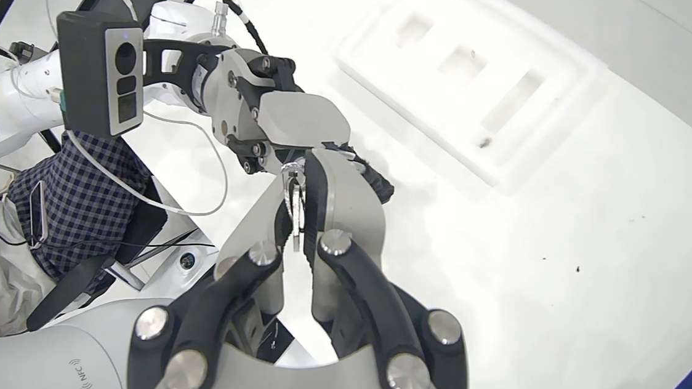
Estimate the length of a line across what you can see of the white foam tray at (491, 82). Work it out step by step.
True size ≈ 21.5 cm
Edge pixels: (422, 131), (518, 8)
Size in pixels = √((518 − 422)² + (131 − 8)²) = 156 px
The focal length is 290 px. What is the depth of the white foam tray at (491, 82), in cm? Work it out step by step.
Distance from the camera = focal length × true size ÷ size in pixels = 290 × 21.5 ÷ 156 = 40.0 cm
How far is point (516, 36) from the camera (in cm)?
39.4
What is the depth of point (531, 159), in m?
0.400
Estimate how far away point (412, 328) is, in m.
0.069
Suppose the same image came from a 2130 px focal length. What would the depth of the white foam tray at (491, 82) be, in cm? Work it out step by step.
Distance from the camera = focal length × true size ÷ size in pixels = 2130 × 21.5 ÷ 156 = 293.6 cm
